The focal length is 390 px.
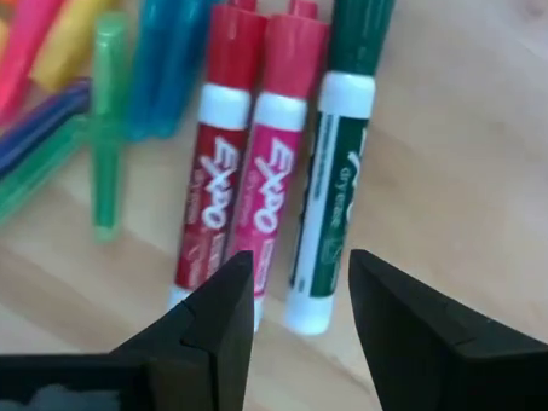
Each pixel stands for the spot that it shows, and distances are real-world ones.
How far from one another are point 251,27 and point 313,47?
2.0 cm

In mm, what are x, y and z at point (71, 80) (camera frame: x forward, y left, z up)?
(145, 75, 46)

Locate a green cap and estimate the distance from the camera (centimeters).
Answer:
(357,24), 11.5 centimeters

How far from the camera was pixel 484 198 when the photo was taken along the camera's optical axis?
0.136 meters

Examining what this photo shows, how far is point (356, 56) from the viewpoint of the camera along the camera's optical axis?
4.64 inches

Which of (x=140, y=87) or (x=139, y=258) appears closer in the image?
(x=140, y=87)

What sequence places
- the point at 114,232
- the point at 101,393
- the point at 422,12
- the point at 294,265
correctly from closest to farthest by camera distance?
the point at 101,393 → the point at 422,12 → the point at 294,265 → the point at 114,232

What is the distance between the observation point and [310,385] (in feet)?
0.574

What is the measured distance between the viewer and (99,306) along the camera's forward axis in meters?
0.184

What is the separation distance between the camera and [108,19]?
5.31 inches

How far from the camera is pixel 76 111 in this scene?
0.481 ft

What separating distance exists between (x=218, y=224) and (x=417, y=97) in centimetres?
8.1

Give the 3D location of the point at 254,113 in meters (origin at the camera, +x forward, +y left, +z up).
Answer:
(0.132, 0.006, 0.031)

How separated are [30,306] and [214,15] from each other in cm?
16.5

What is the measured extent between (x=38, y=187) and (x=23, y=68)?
0.164 ft

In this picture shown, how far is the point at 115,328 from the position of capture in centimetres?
18.6

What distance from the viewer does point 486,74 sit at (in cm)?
12.4

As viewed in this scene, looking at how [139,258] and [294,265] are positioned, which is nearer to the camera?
[294,265]
